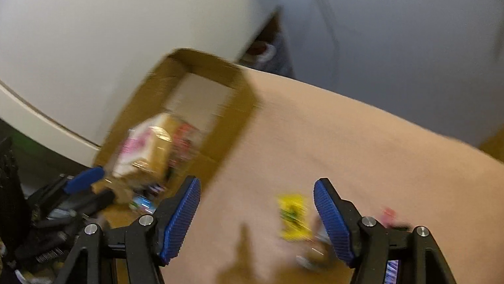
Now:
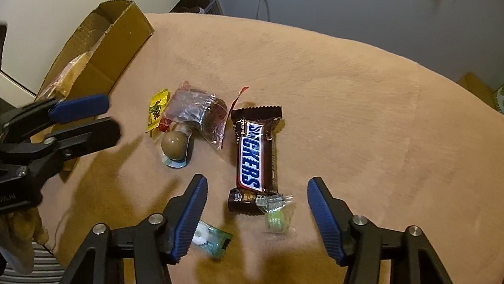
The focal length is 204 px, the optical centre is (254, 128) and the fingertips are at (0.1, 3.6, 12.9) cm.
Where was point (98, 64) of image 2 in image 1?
[208, 150]
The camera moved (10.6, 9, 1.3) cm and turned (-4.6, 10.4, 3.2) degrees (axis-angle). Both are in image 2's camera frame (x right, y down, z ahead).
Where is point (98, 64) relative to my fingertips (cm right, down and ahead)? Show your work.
Match in image 1: (208, 150)
Lens distortion: too large to triangulate
Depth by eye ≈ 18.5 cm
Right of the camera ≈ -19.1 cm
Down from the camera ≈ -7.8 cm
From the fingertips = (right, down, depth) - fingertips = (-19.1, -7.8, 18.5) - (0.1, 3.6, 12.9) = (-19.2, -11.4, 5.6) cm
Would the fingertips close on that exact spot? no
